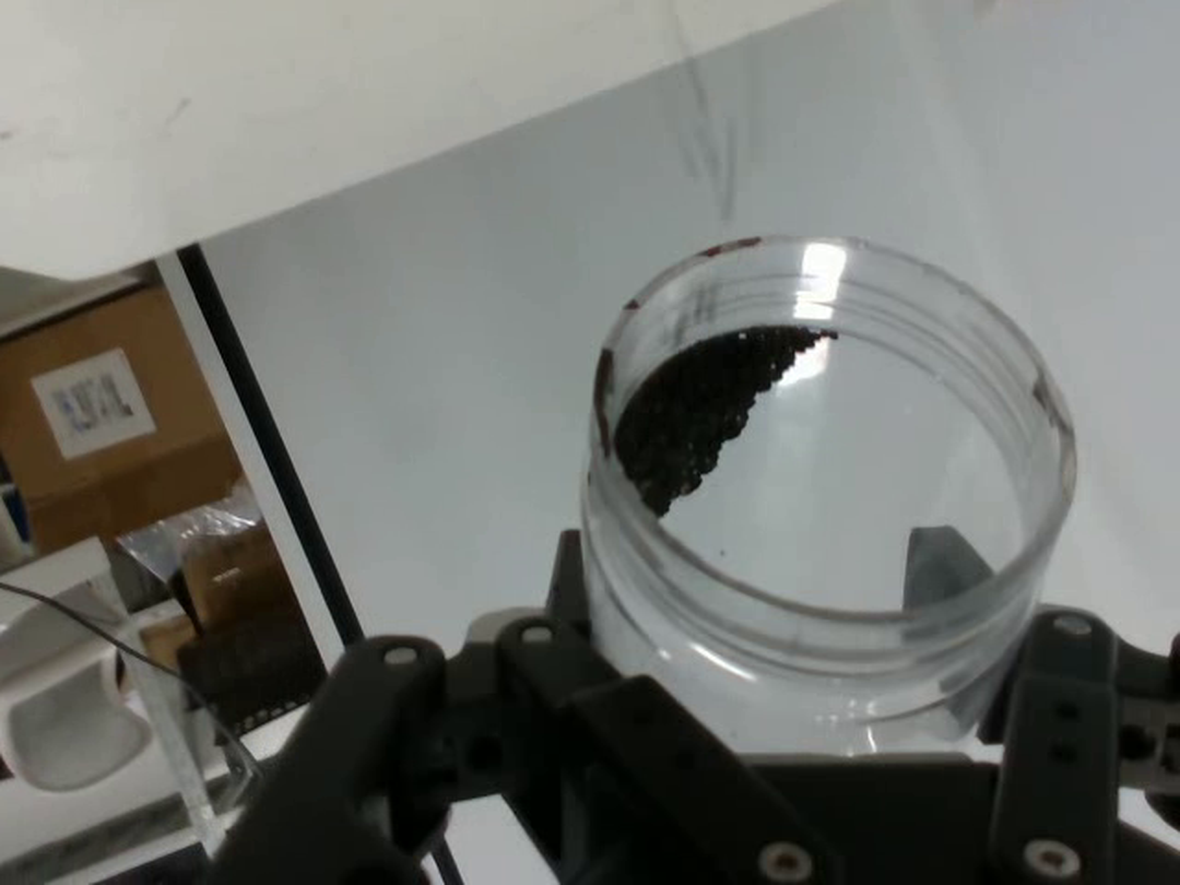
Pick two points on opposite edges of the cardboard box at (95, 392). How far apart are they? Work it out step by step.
Actual size ≈ 22.4 cm
Endpoints: (68, 319), (144, 524)
Size in pixels = sqrt((144 - 68)^2 + (524 - 319)^2) = 219 px
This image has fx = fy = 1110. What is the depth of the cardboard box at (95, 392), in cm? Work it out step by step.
Distance from the camera = focal length * actual size / size in pixels = 1110 * 22.4 / 219 = 113.5 cm
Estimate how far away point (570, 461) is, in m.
1.05
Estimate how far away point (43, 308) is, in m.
1.10
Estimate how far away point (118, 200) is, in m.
0.54
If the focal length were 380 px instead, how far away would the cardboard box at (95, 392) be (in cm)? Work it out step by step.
Distance from the camera = focal length * actual size / size in pixels = 380 * 22.4 / 219 = 38.9 cm
